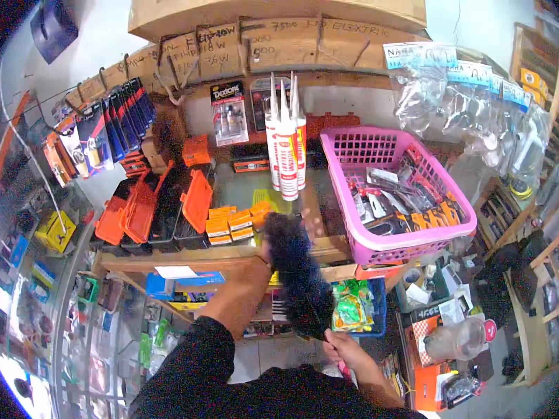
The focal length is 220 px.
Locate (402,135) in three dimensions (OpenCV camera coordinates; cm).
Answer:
(39.2, -24.1, 57.8)

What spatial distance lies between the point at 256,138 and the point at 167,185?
0.30 metres

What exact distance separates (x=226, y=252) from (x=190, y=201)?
0.16 meters

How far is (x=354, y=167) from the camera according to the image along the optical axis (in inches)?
25.51

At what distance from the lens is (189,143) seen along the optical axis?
24.41 inches

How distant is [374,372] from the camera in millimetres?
325

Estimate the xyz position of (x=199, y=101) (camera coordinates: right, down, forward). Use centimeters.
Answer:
(-38.6, -51.3, 87.9)

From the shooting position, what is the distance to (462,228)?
0.33 meters

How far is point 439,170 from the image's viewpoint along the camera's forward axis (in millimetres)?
453

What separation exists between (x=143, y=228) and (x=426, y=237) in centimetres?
62.2

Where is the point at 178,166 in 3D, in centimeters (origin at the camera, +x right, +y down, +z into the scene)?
(-30.4, -12.9, 59.0)

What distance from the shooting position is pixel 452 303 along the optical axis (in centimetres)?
61.1

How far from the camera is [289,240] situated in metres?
0.45

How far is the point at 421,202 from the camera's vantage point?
1.547ft

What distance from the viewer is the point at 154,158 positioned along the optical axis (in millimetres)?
586

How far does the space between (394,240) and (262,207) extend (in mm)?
318
